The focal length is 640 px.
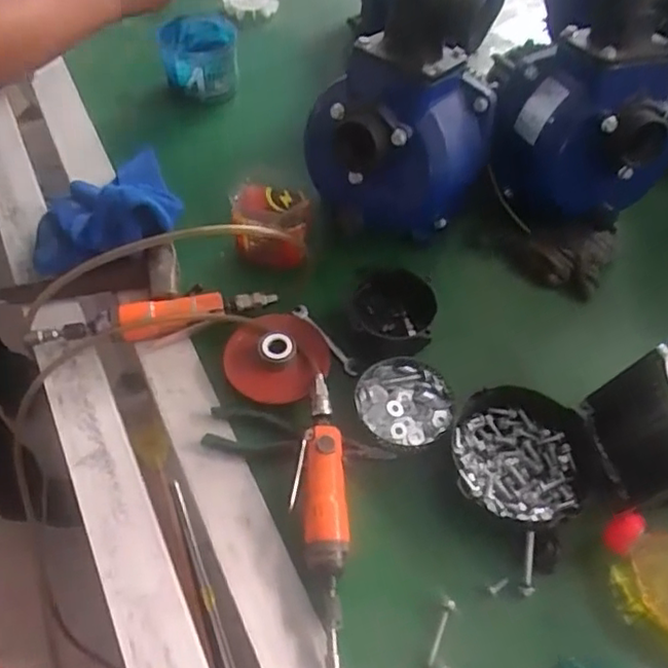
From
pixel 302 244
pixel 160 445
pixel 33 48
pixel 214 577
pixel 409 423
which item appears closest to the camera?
pixel 33 48

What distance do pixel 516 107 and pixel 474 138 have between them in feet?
0.313

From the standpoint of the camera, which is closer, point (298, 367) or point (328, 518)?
point (328, 518)

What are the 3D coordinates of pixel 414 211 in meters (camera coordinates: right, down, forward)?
(0.094, -0.143, 0.742)

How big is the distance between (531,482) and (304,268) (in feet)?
1.152

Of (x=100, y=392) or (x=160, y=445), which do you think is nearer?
(x=100, y=392)

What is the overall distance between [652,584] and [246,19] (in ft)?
3.158

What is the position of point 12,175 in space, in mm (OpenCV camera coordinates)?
(-506, -250, 1006)

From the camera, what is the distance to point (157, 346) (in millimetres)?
718

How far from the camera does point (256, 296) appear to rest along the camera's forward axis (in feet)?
2.409

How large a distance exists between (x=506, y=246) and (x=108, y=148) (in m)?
0.782

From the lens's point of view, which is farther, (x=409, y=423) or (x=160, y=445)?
(x=160, y=445)

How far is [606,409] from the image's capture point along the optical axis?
62.0 cm

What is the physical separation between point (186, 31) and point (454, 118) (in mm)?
497

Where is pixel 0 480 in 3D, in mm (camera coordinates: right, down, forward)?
(-622, 273, 1191)

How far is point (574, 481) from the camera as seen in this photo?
632mm

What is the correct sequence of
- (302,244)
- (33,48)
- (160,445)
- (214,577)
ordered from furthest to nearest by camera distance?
(160,445)
(214,577)
(302,244)
(33,48)

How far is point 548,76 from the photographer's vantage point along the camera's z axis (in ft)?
2.354

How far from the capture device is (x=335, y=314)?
0.732 meters

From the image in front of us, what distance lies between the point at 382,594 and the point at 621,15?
617 mm

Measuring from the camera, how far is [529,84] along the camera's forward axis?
0.731 meters

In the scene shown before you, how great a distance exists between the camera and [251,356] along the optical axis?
2.247ft

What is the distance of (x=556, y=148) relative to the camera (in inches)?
28.64
